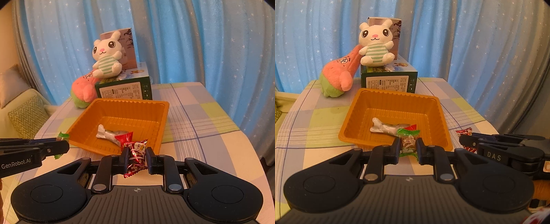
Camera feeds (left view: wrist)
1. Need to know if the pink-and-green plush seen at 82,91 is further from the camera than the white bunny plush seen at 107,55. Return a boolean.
true
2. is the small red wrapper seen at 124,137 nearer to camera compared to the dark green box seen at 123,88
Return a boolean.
true
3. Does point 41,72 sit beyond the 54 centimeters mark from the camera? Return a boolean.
true
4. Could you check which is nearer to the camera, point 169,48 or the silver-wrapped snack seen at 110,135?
The silver-wrapped snack seen at 110,135 is the nearer one.
